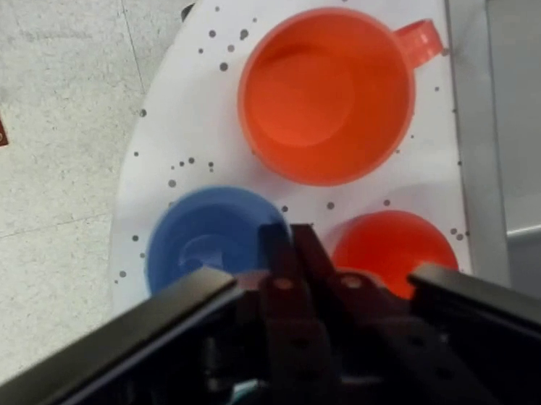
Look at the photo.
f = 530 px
farther object (the speckled white desk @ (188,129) | the side handle) = the speckled white desk
